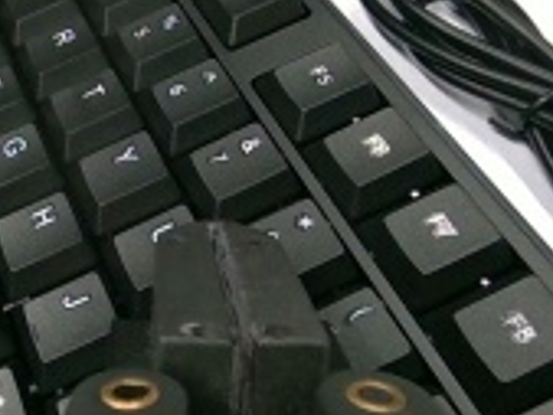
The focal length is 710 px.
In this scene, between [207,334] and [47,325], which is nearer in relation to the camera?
[207,334]

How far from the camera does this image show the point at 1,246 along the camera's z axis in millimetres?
123

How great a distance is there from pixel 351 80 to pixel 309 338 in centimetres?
7.6

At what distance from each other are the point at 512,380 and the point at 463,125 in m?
0.07

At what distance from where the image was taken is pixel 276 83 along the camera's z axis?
0.458ft

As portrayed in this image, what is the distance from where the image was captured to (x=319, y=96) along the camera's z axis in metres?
0.14

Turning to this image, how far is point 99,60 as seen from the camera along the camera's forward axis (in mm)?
147

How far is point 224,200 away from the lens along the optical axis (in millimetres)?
126

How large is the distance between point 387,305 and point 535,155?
5.7 centimetres

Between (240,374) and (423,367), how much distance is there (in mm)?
48

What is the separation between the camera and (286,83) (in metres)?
0.14

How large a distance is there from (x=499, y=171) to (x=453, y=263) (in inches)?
1.73

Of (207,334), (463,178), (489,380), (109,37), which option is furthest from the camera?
(109,37)

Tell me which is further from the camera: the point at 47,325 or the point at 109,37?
the point at 109,37

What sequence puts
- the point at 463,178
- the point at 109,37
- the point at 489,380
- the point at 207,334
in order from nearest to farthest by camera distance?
the point at 207,334
the point at 489,380
the point at 463,178
the point at 109,37

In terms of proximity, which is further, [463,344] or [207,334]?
[463,344]

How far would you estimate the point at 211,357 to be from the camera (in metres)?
0.07

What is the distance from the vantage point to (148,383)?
0.07 metres

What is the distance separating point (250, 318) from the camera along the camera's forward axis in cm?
7.4

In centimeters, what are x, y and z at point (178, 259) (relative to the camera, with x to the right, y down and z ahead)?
(-1.2, 0.6, 8.7)

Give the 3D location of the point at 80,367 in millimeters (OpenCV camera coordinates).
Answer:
(-31, 26, 110)

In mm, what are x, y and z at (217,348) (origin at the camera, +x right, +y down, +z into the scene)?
(-6, 14, 70)
